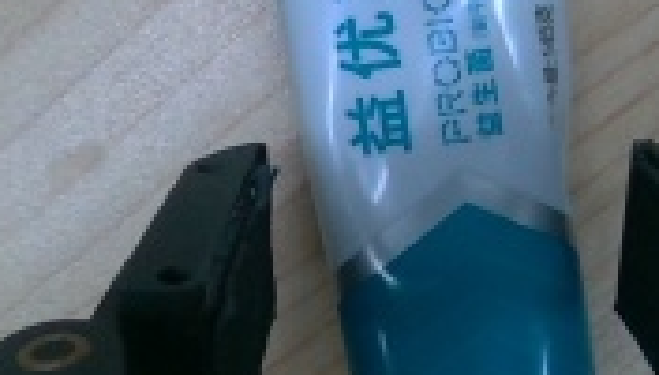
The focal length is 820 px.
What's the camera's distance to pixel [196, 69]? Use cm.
12.3 centimetres.

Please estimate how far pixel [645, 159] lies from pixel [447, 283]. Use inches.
I get 1.2 inches.

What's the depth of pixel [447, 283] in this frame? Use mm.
Somewhere near 106 millimetres.

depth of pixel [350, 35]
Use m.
Estimated at 0.106 metres.

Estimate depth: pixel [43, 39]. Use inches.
Roughly 4.8 inches.

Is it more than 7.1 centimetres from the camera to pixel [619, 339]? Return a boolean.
True

